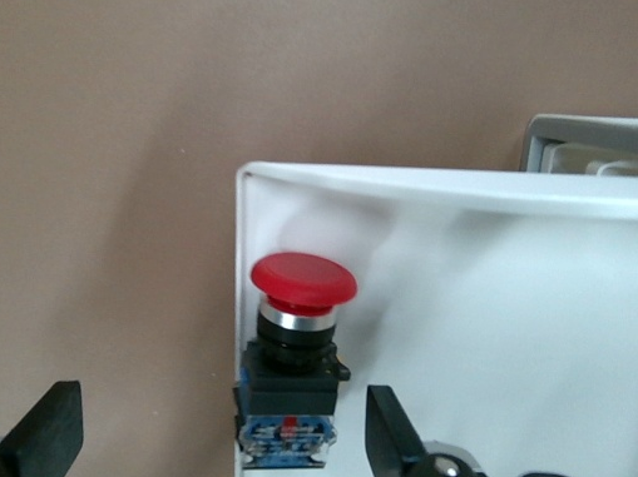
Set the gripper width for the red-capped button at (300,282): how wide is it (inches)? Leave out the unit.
0.9
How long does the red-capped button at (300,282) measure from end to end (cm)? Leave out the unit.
3.5
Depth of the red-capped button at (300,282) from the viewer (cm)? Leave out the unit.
16.2
